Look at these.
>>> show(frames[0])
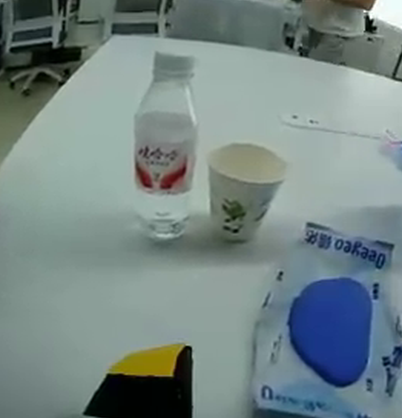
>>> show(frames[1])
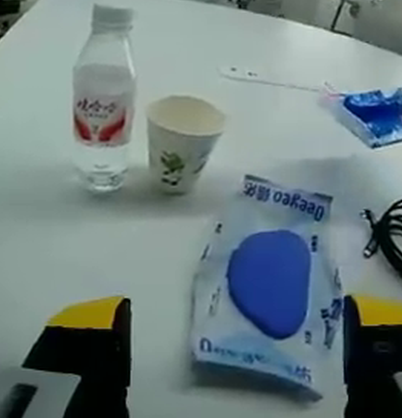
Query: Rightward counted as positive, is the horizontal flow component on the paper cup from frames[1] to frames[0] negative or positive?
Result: positive
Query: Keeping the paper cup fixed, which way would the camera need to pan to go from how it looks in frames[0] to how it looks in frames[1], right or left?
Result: right
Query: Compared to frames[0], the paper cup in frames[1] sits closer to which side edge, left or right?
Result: left
